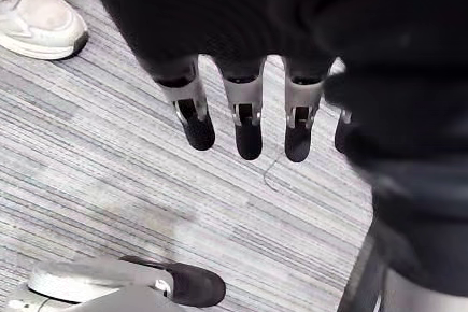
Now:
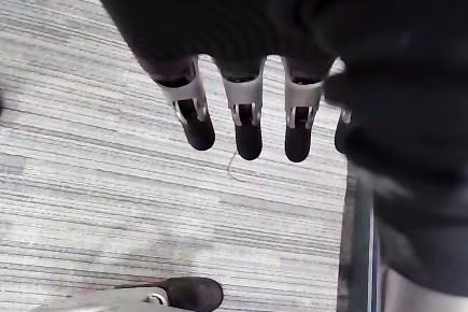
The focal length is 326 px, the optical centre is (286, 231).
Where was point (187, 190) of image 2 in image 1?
[220, 184]
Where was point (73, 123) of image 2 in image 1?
[133, 87]
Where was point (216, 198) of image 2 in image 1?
[245, 199]
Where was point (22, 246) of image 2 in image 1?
[48, 191]
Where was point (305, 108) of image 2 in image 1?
on the gripper
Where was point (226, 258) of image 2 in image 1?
[237, 260]
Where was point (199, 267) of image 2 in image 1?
[210, 260]
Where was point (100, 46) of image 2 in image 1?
hidden
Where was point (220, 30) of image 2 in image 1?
on the gripper
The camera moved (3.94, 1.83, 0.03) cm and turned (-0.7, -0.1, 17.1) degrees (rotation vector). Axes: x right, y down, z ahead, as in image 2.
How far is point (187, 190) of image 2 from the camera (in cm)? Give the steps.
In image 1: (220, 184)
Lens distortion: small
Corrected for the turn = (220, 184) rotated by (0.7, 0.1, -17.1) degrees = (209, 201)
Disparity in x = 209 − 187 = 22 px
Pixels from centre = 209 − 286 = -77 px
Depth = (focal length × move right − pixels from centre × move ahead) / disparity = (326 × 3.94 − (-77) × 0.03) / 22 = (1284.44 − (-2.31)) / 22 = 1286.75 / 22 = 58.5 cm
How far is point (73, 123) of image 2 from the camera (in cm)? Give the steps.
In image 1: (133, 87)
Lens distortion: small
Corrected for the turn = (133, 87) rotated by (0.7, 0.1, -17.1) degrees = (97, 134)
Disparity in x = 97 − 73 = 24 px
Pixels from centre = 97 − 286 = -189 px
Depth = (focal length × move right − pixels from centre × move ahead) / disparity = (326 × 3.94 − (-189) × 0.03) / 24 = (1284.44 − (-5.67)) / 24 = 1290.11 / 24 = 53.8 cm
